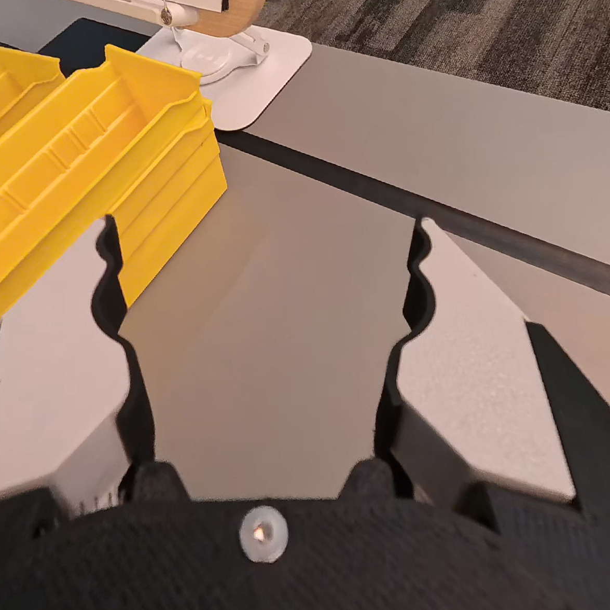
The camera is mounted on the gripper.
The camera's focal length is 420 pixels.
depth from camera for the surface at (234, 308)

34.2 cm

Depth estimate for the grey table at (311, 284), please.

34.2 cm

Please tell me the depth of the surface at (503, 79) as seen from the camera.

133.1 cm

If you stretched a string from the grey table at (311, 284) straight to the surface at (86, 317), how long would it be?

26.2 cm

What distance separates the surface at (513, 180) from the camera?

35.9 cm

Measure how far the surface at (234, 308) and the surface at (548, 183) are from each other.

28.0 cm

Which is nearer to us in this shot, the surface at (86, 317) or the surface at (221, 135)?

The surface at (86, 317)

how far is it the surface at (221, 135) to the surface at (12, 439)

41.3 cm

